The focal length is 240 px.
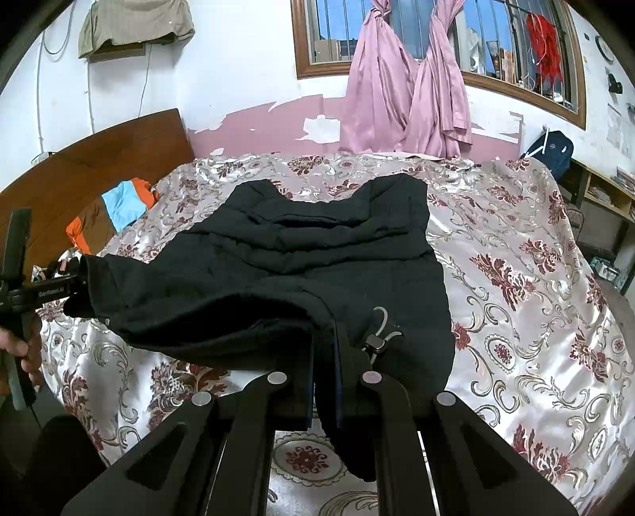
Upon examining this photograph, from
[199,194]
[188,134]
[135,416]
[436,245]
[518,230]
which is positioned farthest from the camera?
[188,134]

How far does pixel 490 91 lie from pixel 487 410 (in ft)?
4.551

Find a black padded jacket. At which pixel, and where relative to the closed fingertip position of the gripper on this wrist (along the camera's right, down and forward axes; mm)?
(317, 254), offset (-4, -60, 278)

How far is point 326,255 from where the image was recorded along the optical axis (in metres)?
0.400

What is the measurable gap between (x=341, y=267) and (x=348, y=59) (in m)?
1.265

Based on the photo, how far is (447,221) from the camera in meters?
0.486

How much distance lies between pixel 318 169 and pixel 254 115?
70.0 cm

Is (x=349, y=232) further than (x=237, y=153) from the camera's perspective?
No

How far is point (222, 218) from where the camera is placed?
0.490 metres

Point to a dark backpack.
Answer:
(556,153)

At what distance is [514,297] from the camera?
14.62 inches

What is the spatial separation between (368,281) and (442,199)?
0.387 metres

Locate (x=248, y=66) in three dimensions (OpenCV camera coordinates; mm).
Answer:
(-416, -1184, 1023)

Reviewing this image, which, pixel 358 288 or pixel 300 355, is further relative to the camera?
pixel 358 288

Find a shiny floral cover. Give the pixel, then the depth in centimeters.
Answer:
[516,298], 37.5 centimeters

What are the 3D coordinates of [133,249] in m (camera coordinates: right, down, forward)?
(-0.653, -0.067, 0.670)

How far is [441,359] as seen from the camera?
23.6 centimetres

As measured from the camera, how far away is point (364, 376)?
76 millimetres

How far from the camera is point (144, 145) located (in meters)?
1.009

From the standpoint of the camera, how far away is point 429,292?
1.002 feet
